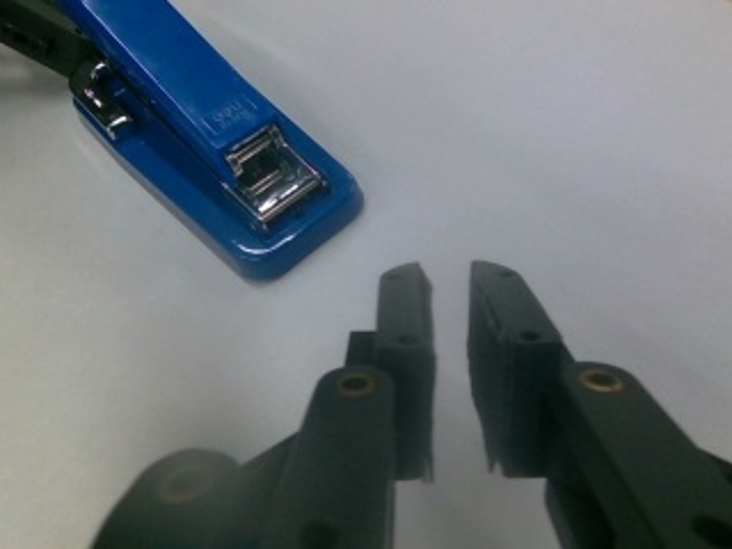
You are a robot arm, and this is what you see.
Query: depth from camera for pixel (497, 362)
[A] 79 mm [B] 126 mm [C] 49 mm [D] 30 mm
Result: A
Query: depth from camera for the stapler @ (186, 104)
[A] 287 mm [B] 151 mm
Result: B
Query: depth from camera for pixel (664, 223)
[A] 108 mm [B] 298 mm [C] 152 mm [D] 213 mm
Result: C
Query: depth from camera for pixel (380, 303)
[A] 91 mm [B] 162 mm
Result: A
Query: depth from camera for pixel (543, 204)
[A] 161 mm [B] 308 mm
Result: A
